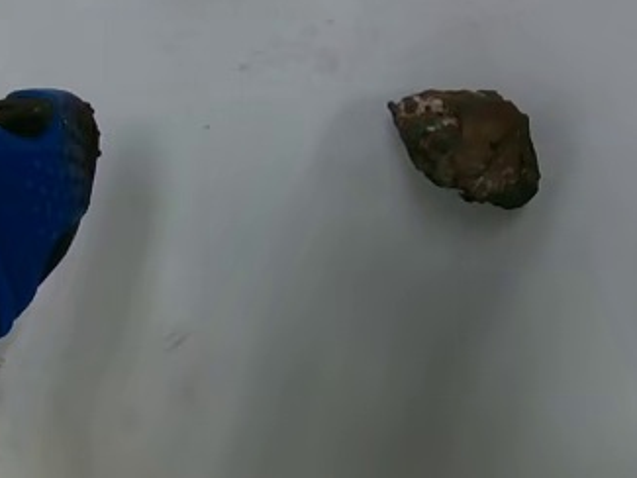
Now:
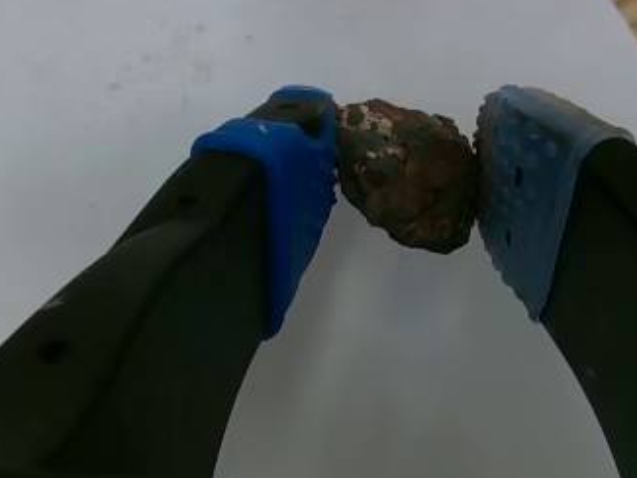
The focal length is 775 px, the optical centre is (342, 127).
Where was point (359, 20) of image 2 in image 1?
[484, 26]
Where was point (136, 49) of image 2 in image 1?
[266, 34]
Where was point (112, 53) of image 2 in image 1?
[243, 36]
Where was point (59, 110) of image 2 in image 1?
[186, 86]
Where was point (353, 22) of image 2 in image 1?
[478, 27]
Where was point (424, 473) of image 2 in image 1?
[492, 472]
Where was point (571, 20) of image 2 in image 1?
out of view
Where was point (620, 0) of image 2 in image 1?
out of view
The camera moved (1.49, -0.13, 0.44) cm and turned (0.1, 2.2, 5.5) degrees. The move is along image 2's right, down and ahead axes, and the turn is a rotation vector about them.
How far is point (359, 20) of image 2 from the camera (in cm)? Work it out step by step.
Same point in image 1: (484, 26)
Lens distortion: small
Corrected for the turn = (484, 26) rotated by (-0.1, -2.2, -5.5) degrees = (443, 16)
Disparity in x = 443 − 359 = 84 px
Pixels from centre = 443 − 342 = 101 px
Depth = (focal length × move right − pixels from centre × move ahead) / disparity = (775 × 1.49 − 101 × 0.44) / 84 = (1154.75 − 44.44) / 84 = 1110.31 / 84 = 13.2 cm
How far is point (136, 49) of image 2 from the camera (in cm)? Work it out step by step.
Same point in image 1: (266, 34)
Lens distortion: small
Corrected for the turn = (266, 34) rotated by (-0.1, -2.2, -5.5) degrees = (227, 44)
Disparity in x = 227 − 136 = 91 px
Pixels from centre = 227 − 342 = -115 px
Depth = (focal length × move right − pixels from centre × move ahead) / disparity = (775 × 1.49 − (-115) × 0.44) / 91 = (1154.75 − (-50.6)) / 91 = 1205.35 / 91 = 13.2 cm
